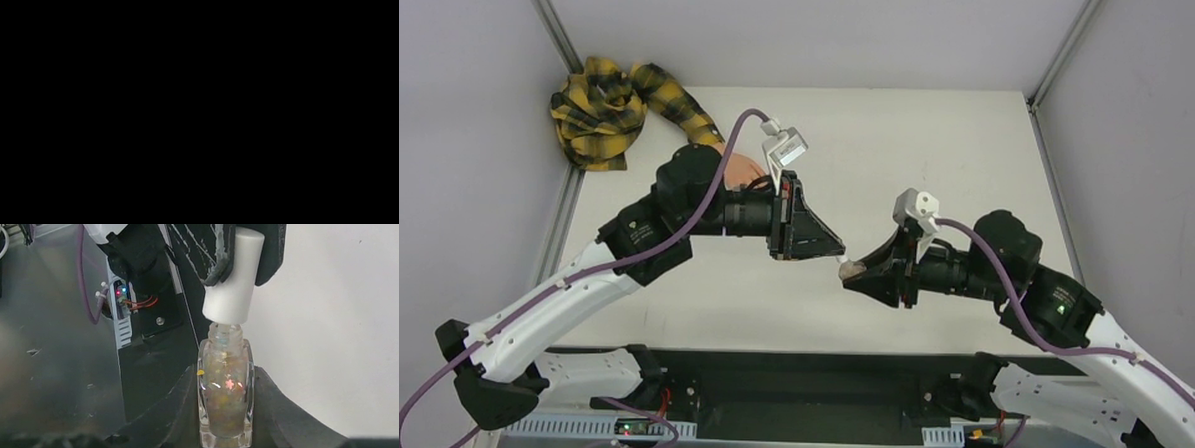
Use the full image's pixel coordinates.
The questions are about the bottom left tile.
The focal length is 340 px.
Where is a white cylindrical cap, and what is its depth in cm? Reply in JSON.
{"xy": [231, 286], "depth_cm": 10.9}
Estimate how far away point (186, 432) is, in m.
0.09
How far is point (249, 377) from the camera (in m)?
0.12
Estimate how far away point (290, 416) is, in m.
0.09
